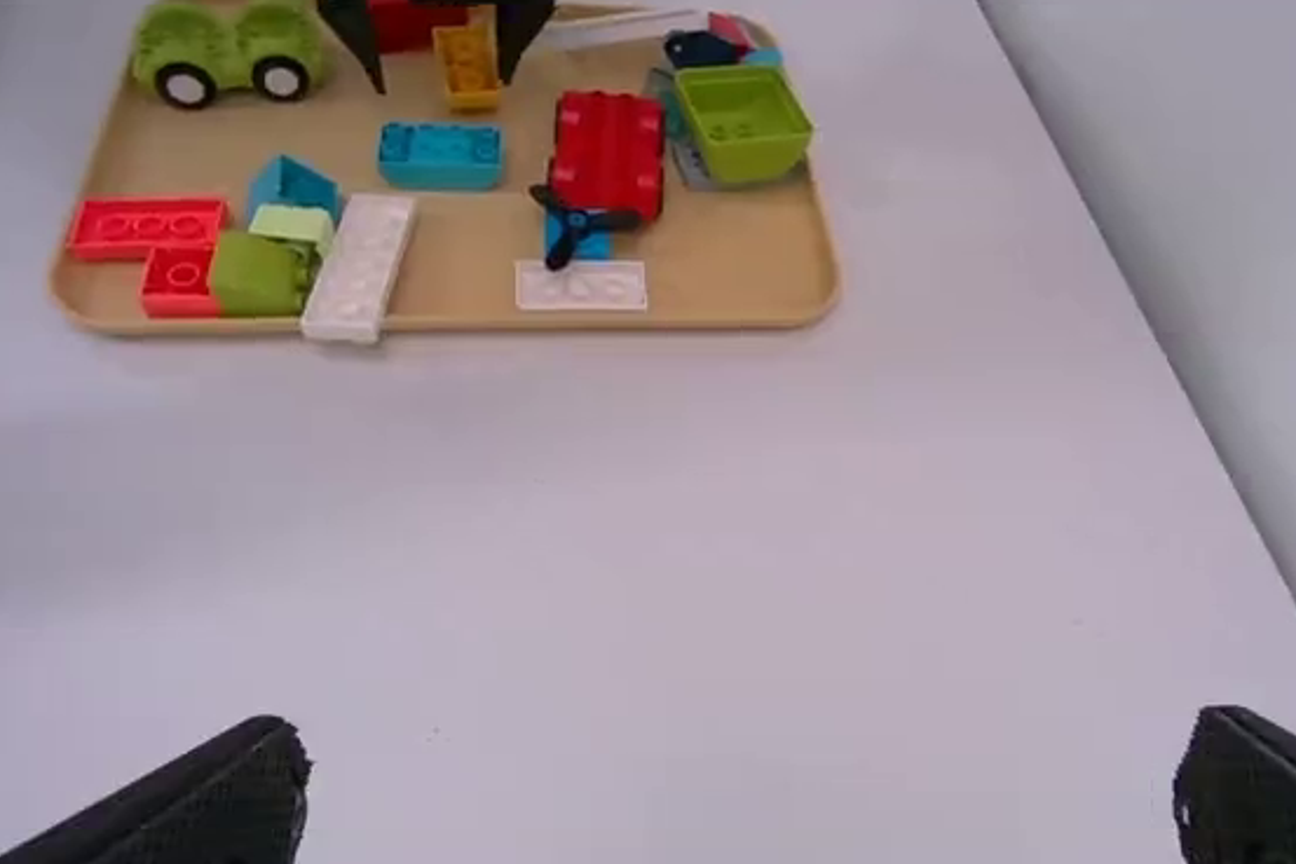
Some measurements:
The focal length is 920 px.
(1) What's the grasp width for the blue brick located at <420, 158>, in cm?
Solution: 3 cm
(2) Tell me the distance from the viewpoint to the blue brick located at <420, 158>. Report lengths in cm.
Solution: 48 cm
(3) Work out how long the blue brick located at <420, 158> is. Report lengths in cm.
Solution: 6 cm
